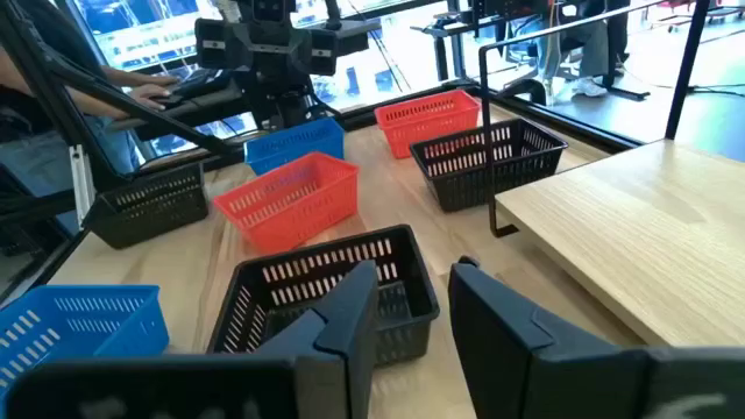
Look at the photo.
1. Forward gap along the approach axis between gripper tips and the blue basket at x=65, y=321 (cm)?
20.8
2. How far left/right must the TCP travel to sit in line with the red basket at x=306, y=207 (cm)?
left: 9.1
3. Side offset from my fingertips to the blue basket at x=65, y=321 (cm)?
left: 31.8
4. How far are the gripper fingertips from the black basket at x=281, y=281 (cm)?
25.0
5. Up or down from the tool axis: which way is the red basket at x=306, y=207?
down
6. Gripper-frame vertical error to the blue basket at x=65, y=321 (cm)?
down: 17.4
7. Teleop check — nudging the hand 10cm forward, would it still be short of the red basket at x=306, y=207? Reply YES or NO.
YES
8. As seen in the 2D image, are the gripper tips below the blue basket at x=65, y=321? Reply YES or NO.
NO
